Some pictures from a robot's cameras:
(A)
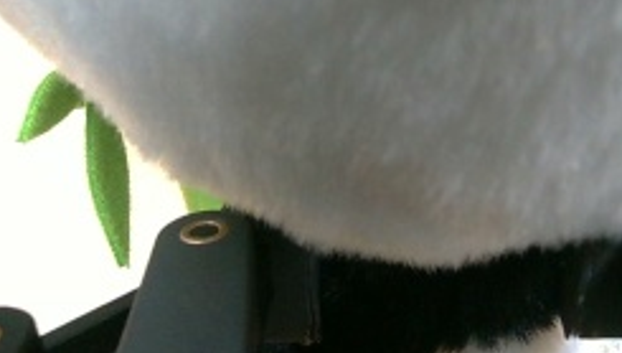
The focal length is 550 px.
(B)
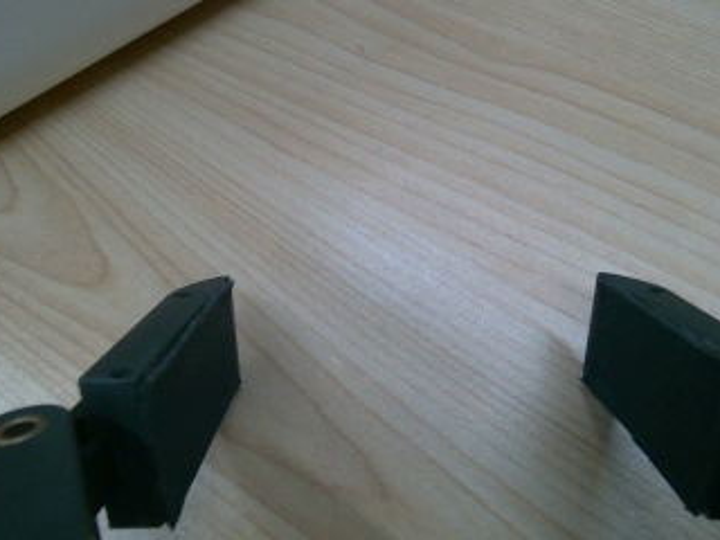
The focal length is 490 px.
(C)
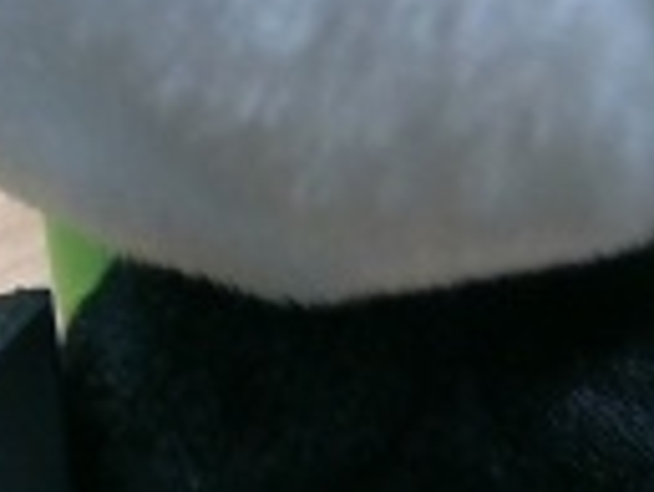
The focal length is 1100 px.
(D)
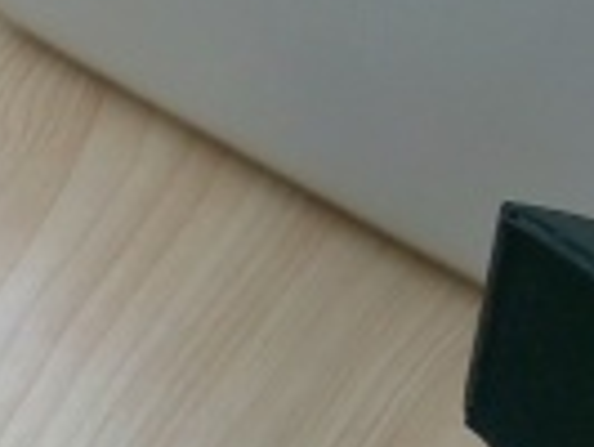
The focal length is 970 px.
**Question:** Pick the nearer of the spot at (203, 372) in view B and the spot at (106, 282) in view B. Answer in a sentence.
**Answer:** The spot at (203, 372) in view B and the spot at (106, 282) in view B differ in depth, and the closer of them is the spot at (203, 372) in view B.

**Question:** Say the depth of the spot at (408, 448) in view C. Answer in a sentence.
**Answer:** Relative to the camera, the spot at (408, 448) in view C sits at a depth of 10.0 cm.

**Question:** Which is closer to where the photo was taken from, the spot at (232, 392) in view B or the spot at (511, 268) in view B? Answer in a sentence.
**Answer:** When the spot at (232, 392) in view B and the spot at (511, 268) in view B are compared by distance to the camera, the closer is the spot at (232, 392) in view B.

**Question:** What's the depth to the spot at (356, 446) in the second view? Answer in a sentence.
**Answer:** The distance from the camera to the spot at (356, 446) in the second view is 10.5 cm.

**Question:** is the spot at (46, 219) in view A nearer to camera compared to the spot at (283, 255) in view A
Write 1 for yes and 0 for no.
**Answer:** 0

